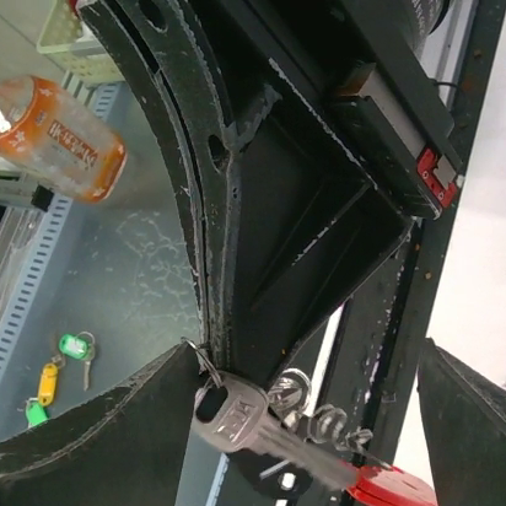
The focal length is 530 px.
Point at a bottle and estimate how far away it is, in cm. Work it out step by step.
Position in the image: (44, 132)
Edge pixels: (13, 162), (59, 87)
Size in the image = √((59 - 13)² + (162 - 87)²) = 88 px
Physical size ≈ 9.7 cm
Distance = focal length × physical size / size in the image = 530 × 9.7 / 88 = 58.4 cm
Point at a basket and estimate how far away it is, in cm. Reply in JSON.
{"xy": [80, 58], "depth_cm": 69.5}
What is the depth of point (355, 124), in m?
0.134
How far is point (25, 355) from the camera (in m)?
0.651
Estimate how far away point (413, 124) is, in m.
0.141
